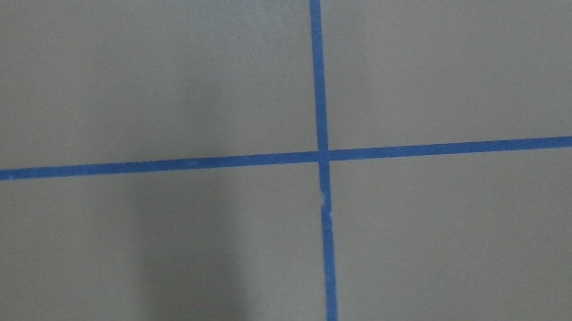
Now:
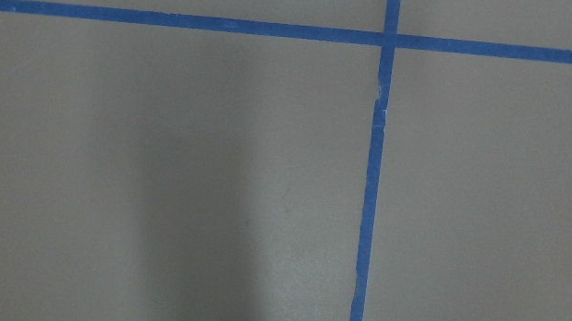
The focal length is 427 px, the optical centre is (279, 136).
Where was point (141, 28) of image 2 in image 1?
[120, 176]
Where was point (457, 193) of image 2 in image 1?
[403, 273]
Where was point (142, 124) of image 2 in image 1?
[128, 256]
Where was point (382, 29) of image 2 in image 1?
[316, 149]
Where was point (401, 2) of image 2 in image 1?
[327, 125]
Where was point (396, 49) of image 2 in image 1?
[330, 162]
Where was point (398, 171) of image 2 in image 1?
[350, 262]
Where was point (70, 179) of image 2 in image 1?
[70, 316]
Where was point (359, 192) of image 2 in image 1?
[321, 286]
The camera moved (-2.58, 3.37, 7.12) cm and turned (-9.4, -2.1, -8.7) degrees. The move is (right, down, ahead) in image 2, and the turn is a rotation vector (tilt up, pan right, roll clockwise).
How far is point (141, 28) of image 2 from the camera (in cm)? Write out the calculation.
In image 1: (120, 176)
Lens distortion: small
Corrected for the turn = (120, 176) rotated by (9.4, 2.1, 8.7) degrees = (138, 83)
Disparity in y = 83 - 28 = 55 px
Pixels from centre = 83 - 136 = -53 px
Depth = (focal length * move down - pixels from centre * move ahead) / disparity = (427 * 3.37 - (-53) * 7.12) / 55 = (1438.99 - (-377.36)) / 55 = 1816.35 / 55 = 33.0 cm
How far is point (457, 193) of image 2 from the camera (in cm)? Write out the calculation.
In image 1: (403, 273)
Lens distortion: small
Corrected for the turn = (403, 273) rotated by (9.4, 2.1, 8.7) degrees = (398, 218)
Disparity in x = 398 - 457 = -59 px
Pixels from centre = 398 - 279 = 119 px
Depth = (focal length * move right - pixels from centre * move ahead) / disparity = (427 * (-2.58) - 119 * 7.12) / (-59) = (-1101.66 - 847.28) / (-59) = -1948.94 / (-59) = 33.0 cm
